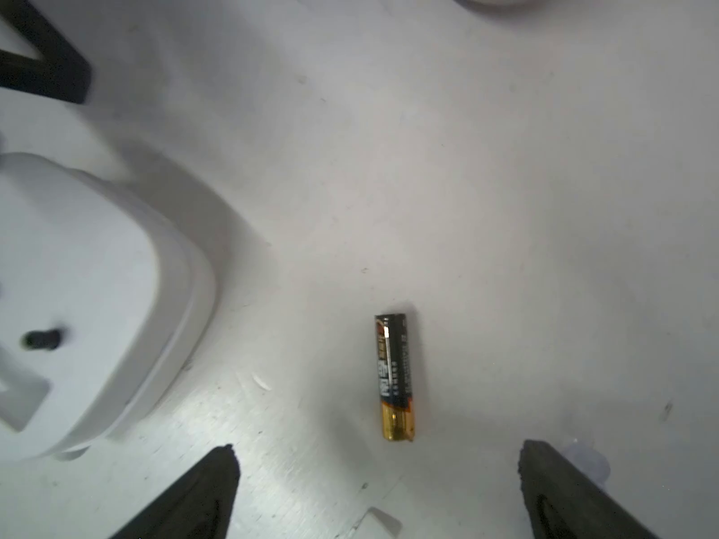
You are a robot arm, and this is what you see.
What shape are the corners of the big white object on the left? Smooth and rounded
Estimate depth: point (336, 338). about 138 mm
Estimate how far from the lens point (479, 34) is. about 163 mm
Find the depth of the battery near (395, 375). about 128 mm
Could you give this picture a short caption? A lone battery on a pale surface
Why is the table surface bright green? The surface isn't green; it's a pale whitish grey.
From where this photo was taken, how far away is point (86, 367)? about 98 mm
